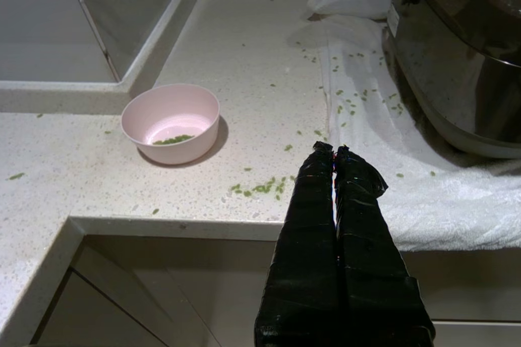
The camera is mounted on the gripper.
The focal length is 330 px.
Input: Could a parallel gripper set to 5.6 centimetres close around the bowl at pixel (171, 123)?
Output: No.
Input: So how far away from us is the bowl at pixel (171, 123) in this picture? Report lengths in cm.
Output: Around 45.1 centimetres.
